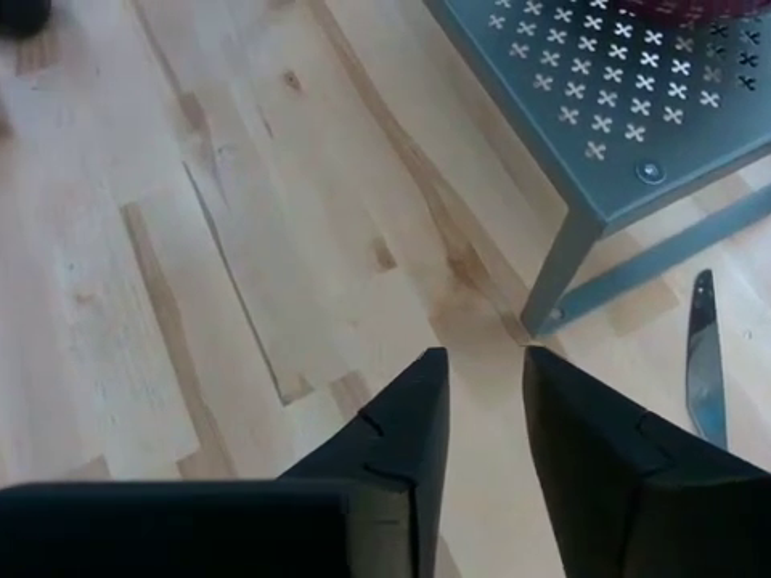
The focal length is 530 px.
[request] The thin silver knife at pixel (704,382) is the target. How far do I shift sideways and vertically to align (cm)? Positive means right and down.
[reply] [+12.6, +9.0]
